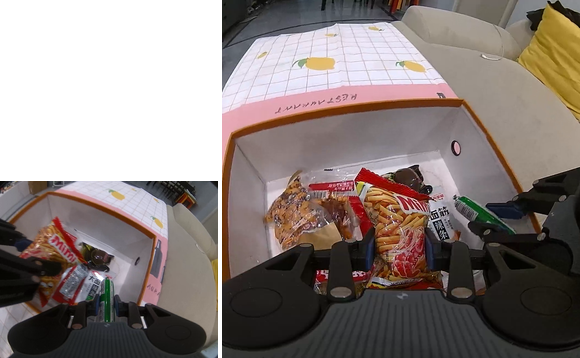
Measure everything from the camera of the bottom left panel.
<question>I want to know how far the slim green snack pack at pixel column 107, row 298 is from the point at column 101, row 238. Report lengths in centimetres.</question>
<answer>17.4</answer>
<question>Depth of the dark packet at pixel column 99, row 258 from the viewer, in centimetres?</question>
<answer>22.3</answer>
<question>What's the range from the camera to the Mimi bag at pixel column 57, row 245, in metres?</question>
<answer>0.106</answer>
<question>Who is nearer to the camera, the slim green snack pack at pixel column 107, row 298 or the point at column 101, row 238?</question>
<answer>slim green snack pack at pixel column 107, row 298</answer>
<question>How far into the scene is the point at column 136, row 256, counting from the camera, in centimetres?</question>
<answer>24.6</answer>
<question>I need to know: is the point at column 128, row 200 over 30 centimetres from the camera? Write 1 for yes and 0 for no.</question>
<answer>1</answer>
